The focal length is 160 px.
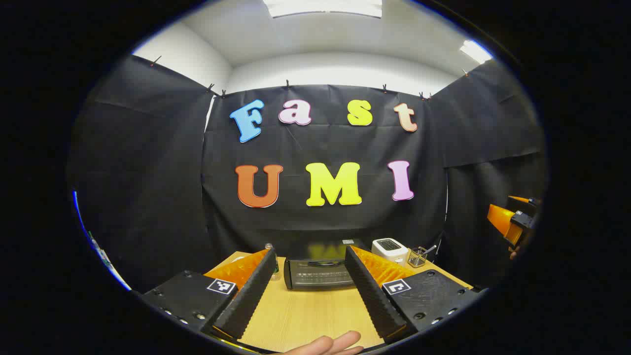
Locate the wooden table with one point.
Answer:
[305, 316]

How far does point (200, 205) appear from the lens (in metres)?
0.79

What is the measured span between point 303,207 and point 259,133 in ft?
1.95

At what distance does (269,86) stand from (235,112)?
408 mm

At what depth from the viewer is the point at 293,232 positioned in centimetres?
86.9

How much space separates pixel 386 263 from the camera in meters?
0.10

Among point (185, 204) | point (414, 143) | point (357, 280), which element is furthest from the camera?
point (414, 143)

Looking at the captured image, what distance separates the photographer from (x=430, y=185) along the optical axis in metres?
0.85

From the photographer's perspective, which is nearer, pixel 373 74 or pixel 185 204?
pixel 185 204

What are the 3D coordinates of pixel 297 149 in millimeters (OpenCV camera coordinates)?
(-99, -222, 927)

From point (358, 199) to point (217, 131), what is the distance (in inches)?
42.02

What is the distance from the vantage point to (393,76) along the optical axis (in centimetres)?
105.2

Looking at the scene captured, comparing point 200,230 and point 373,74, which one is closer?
point 200,230

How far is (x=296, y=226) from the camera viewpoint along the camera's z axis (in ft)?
2.87

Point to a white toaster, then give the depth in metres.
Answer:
(390, 250), 0.533 metres

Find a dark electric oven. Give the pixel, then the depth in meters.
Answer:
[320,274], 0.456 meters

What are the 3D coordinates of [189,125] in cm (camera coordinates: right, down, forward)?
(-79.9, -40.7, 70.8)

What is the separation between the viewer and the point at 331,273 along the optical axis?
45.8 centimetres

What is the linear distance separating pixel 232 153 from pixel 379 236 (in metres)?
1.10

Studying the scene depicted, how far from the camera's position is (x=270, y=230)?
867 mm
